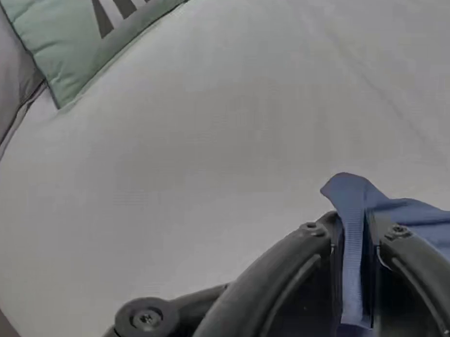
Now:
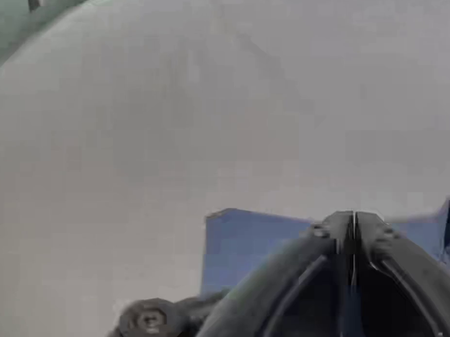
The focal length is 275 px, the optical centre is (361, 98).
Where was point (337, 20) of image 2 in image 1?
out of view
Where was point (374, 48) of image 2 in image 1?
out of view
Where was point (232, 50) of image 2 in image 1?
[374, 114]
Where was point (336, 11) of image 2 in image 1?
out of view
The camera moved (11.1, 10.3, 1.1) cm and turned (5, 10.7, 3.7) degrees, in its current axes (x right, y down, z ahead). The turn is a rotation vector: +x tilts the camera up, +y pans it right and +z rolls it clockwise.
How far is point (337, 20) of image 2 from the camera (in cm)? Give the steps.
Match in image 1: out of view, so can't triangulate
Depth by eye ≈ 39.7 cm
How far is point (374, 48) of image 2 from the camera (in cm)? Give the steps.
Match in image 1: out of view, so can't triangulate
Depth by eye ≈ 34.1 cm
